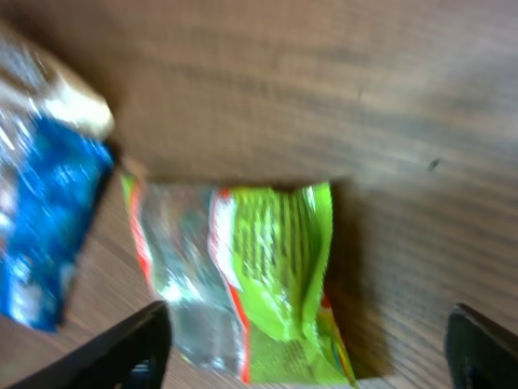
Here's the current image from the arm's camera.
Q: From the jaws, how far left or right is the blue packet at (68, 162) (centimeters)? Tell me briefly.
A: 16.6 centimetres to the left, approximately.
Q: Is the tool tip left of the crinkled lime-green foil snack packet at (234, 242)? Write 1 for yes and 0 for no.
A: 0
Q: Determine if the end effector, advanced 9 centimetres along its pointing direction, would still be short of the blue packet at (68, 162). Write 1 for yes and 0 for no.
A: 1
